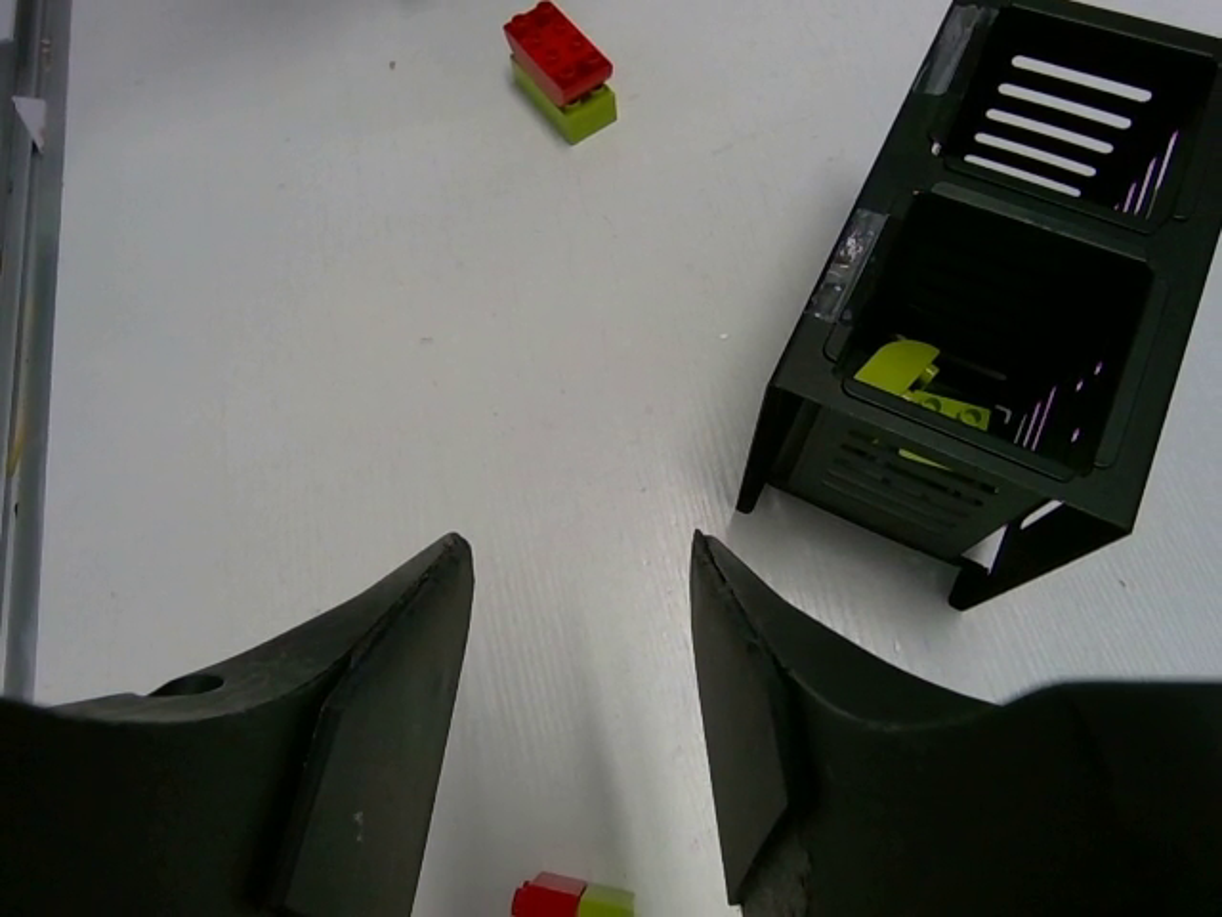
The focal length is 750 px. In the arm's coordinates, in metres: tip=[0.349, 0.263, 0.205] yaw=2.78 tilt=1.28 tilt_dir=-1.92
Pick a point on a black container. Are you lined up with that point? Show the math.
Black container: pixel (1033, 228)
Spot straight below the gripper: (615, 676)
Error right in the image ≈ 0.138 m
Error up in the image ≈ 0.122 m
Image right, in the arm's axes = (cos(yaw), sin(yaw)) = (cos(2.78), sin(2.78)) = (-0.935, 0.354)
Image up, in the arm's axes = (-sin(yaw), cos(yaw)) = (-0.354, -0.935)
Move = error right · image right + error up · image up = 0.138 · (-0.935, 0.354) + 0.122 · (-0.354, -0.935) = (-0.172, -0.065) m
Goal = tip + move = (0.349, 0.263) + (-0.172, -0.065) = (0.177, 0.198) m
Length of the move = √((-0.172)² + (-0.065)²) = 0.184 m
Lined up (within 0.02 m)? 0.184 ≥ 0.02, so no
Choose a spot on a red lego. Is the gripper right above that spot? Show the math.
Red lego: pixel (554, 52)
Spot straight below the gripper: (615, 676)
Error right in the image ≈ -0.033 m
Error up in the image ≈ 0.319 m
Image right, in the arm's axes = (cos(yaw), sin(yaw)) = (cos(2.78), sin(2.78)) = (-0.935, 0.354)
Image up, in the arm's axes = (-sin(yaw), cos(yaw)) = (-0.354, -0.935)
Move = error right · image right + error up · image up = -0.033 · (-0.935, 0.354) + 0.319 · (-0.354, -0.935) = (-0.082, -0.310) m
Goal = tip + move = (0.349, 0.263) + (-0.082, -0.310) = (0.267, -0.047) m
Length of the move = √((-0.082)² + (-0.310)²) = 0.321 m
Lined up (within 0.02 m)? 0.321 ≥ 0.02, so no
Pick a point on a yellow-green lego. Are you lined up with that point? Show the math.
Yellow-green lego: pixel (592, 113)
Spot straight below the gripper: (615, 676)
Error right in the image ≈ -0.014 m
Error up in the image ≈ 0.303 m
Image right, in the arm's axes = (cos(yaw), sin(yaw)) = (cos(2.78), sin(2.78)) = (-0.935, 0.354)
Image up, in the arm's axes = (-sin(yaw), cos(yaw)) = (-0.354, -0.935)
Move = error right · image right + error up · image up = -0.014 · (-0.935, 0.354) + 0.303 · (-0.354, -0.935) = (-0.094, -0.288) m
Goal = tip + move = (0.349, 0.263) + (-0.094, -0.288) = (0.255, -0.025) m
Length of the move = √((-0.094)² + (-0.288)²) = 0.303 m
Lined up (within 0.02 m)? 0.303 ≥ 0.02, so no
